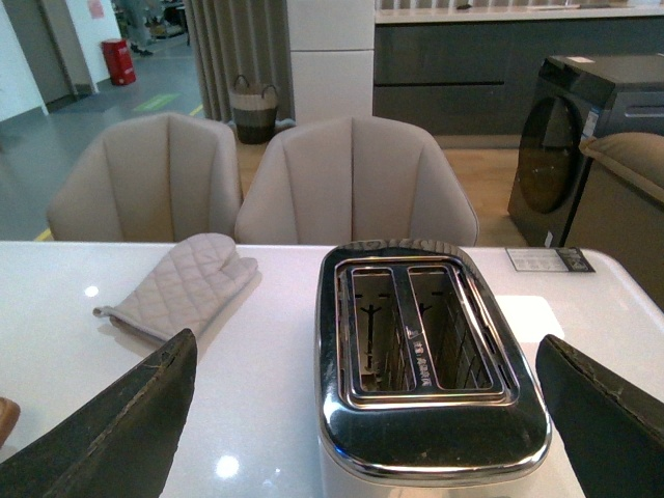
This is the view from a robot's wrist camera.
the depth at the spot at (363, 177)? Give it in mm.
Roughly 910 millimetres.
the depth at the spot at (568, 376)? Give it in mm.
Roughly 88 millimetres.
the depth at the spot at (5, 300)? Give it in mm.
Roughly 663 millimetres.
